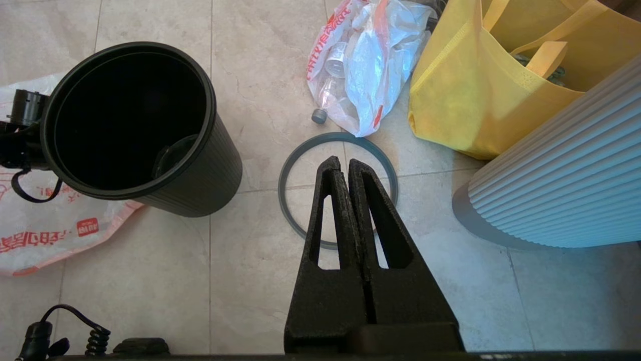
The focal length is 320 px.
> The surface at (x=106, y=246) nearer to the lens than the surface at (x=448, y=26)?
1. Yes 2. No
2
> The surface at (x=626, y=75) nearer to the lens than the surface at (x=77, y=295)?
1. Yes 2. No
1
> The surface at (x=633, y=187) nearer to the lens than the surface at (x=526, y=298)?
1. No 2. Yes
2
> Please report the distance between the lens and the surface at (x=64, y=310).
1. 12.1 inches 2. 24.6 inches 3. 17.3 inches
2
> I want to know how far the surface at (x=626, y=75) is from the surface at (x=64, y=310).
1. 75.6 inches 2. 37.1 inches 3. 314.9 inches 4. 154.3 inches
2
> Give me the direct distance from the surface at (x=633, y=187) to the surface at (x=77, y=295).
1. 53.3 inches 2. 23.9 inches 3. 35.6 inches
3
